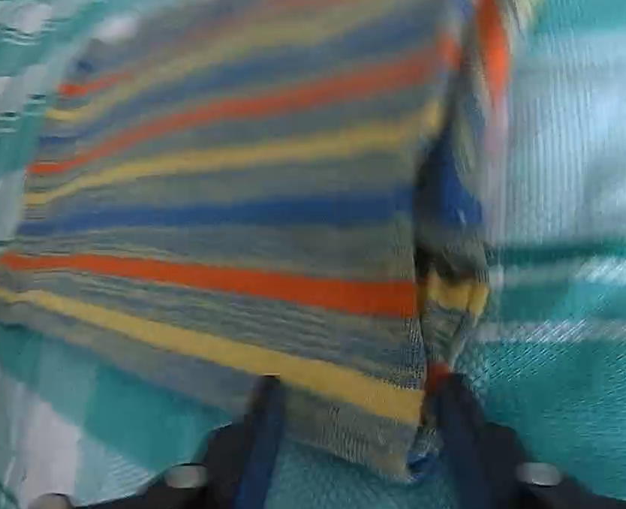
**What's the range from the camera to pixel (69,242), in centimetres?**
25 cm

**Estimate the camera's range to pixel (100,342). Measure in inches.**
8 in

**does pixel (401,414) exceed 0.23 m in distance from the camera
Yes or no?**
no

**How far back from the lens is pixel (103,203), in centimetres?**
24 cm

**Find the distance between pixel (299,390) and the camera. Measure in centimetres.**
12 cm

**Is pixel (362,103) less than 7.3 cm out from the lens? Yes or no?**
no

